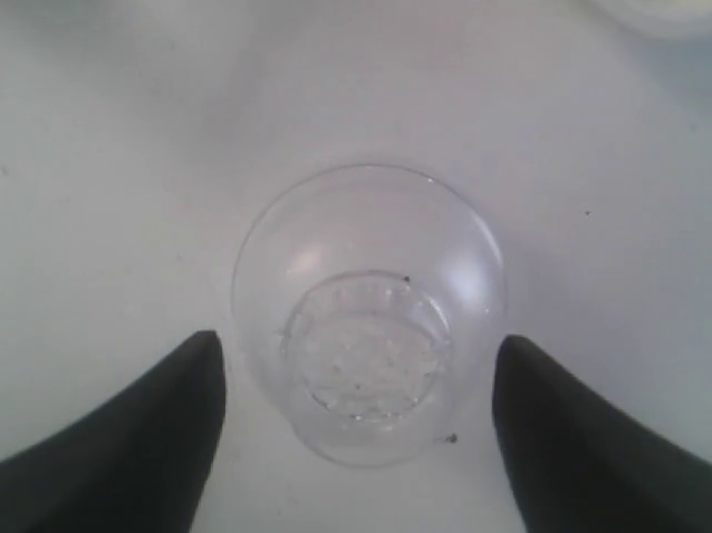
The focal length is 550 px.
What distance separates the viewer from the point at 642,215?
0.574ft

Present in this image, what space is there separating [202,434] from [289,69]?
109 mm

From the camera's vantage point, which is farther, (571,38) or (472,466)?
(472,466)

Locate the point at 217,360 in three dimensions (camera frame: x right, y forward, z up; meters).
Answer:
(-0.028, 0.112, -0.019)

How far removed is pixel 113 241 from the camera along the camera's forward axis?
0.593ft

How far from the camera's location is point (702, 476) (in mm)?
71

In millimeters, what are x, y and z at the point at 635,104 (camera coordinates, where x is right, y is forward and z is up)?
(84, 166, 49)

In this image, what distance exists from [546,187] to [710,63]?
59mm

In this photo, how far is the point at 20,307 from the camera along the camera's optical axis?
18.7 centimetres

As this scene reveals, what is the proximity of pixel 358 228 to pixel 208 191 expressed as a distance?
0.163 ft

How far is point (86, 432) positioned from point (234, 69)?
120 mm

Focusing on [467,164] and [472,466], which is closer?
[467,164]

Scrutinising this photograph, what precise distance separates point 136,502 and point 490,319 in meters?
0.131

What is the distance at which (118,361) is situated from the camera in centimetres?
19.1

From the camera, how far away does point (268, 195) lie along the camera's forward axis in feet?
0.577

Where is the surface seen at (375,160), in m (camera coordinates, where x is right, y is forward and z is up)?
(0.006, 0.172, 0.034)

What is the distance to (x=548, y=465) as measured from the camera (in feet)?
0.309

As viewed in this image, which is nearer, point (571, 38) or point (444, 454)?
point (571, 38)

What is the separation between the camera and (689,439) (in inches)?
7.69

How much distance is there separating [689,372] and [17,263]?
0.745 ft

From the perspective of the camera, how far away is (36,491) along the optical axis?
63mm
